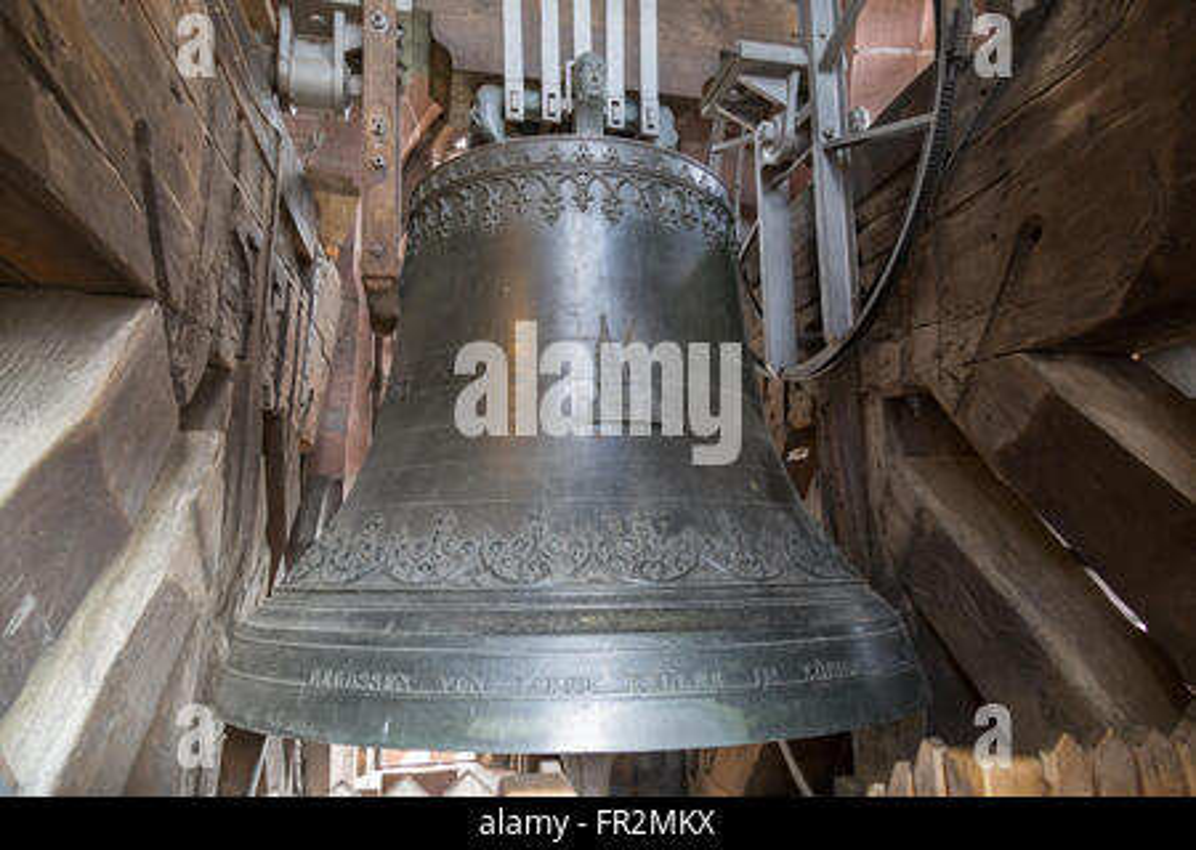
Input: Guess how far the large bronze bell is from the lens. Reply in plain English.
Output: Judging by eye, the large bronze bell is 6.4 feet from the camera.
Input: Estimate, in the real 3D scene, the distance from the large bronze bell at <564, 519> to the wooden plank at <1019, 606>. Reply in plain English.
Output: The large bronze bell at <564, 519> and the wooden plank at <1019, 606> are 4.1 feet apart.
